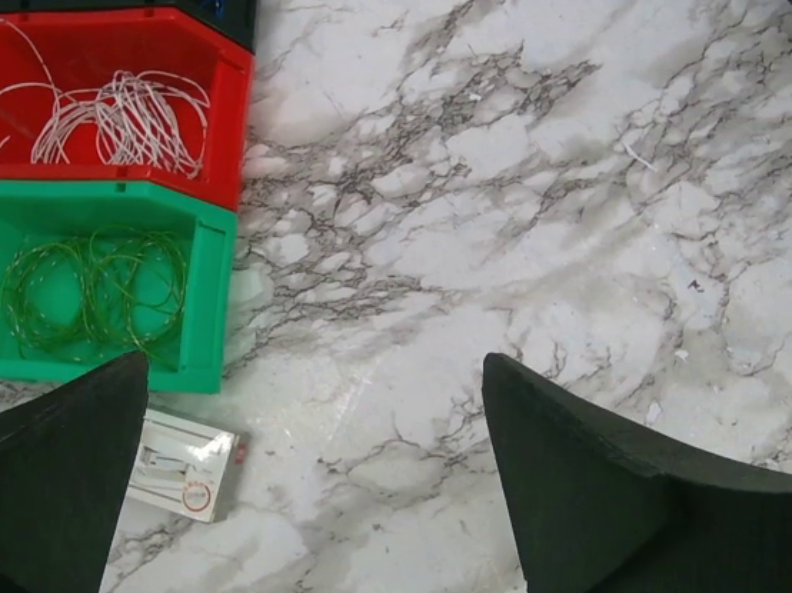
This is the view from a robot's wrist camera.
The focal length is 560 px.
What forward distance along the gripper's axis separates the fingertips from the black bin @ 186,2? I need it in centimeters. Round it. 30 cm
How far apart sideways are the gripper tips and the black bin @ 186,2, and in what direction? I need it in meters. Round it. 0.09 m to the left
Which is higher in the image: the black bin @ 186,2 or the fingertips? the black bin @ 186,2
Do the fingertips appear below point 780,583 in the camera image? no
